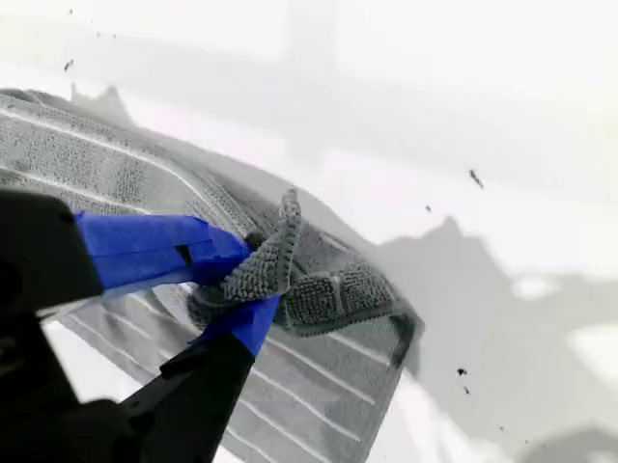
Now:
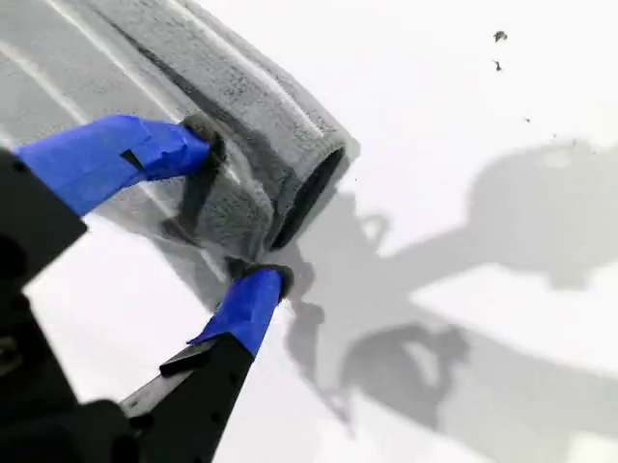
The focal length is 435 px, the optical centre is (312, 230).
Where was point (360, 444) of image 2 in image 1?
out of view
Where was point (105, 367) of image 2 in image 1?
out of view
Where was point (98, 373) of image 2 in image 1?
out of view
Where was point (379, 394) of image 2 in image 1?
out of view
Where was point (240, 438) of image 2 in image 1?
out of view
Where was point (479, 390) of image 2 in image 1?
out of view
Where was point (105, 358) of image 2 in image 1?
out of view
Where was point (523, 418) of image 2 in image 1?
out of view
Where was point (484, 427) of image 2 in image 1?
out of view
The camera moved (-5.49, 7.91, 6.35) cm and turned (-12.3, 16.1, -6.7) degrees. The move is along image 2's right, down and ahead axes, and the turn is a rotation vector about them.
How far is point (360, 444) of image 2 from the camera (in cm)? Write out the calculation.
In image 1: out of view, so can't triangulate
Depth by eye ≈ 19.4 cm
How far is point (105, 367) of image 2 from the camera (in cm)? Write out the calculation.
In image 1: out of view, so can't triangulate
Depth by eye ≈ 24.8 cm
